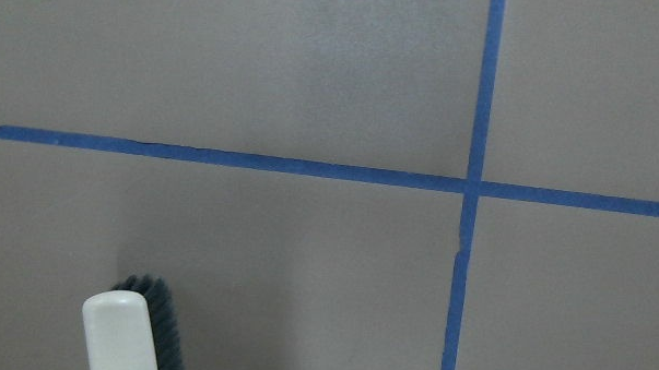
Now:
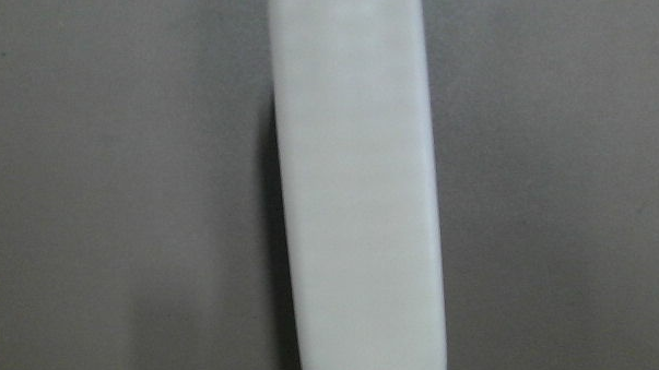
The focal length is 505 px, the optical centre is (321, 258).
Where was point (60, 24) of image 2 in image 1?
[8, 298]
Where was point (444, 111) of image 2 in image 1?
[204, 338]
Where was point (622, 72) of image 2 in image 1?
[296, 315]
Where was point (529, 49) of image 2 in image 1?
[247, 305]
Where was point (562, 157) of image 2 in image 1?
[267, 360]
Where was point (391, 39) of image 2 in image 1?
[135, 350]
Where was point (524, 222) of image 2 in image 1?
out of view
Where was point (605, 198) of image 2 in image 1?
out of view
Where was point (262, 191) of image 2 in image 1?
out of view
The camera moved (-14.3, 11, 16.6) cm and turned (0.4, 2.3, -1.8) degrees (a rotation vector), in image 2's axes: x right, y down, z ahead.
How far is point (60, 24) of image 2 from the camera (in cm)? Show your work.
Same point in image 1: (8, 298)
Lens distortion: small
Corrected for the turn = (8, 298) rotated by (-0.4, -2.3, 1.8) degrees = (-22, 292)
Parallax in y = 292 - 24 = 268 px
Pixels from centre = 292 - 258 = 34 px
Depth = (focal length * move down - pixels from centre * move ahead) / parallax = (505 * 11 - 34 * 16.6) / 268 = (5555 - 564.4) / 268 = 4990.6 / 268 = 18.6 cm
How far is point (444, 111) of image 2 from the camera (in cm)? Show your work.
Same point in image 1: (204, 338)
Lens distortion: small
Corrected for the turn = (204, 338) rotated by (-0.4, -2.3, 1.8) degrees = (180, 338)
Parallax in x = 180 - 444 = -264 px
Pixels from centre = 180 - 321 = -141 px
Depth = (focal length * move right - pixels from centre * move ahead) / parallax = (505 * (-14.3) - (-141) * 16.6) / (-264) = (-7221.5 - (-2340.6)) / (-264) = -4880.9 / (-264) = 18.5 cm
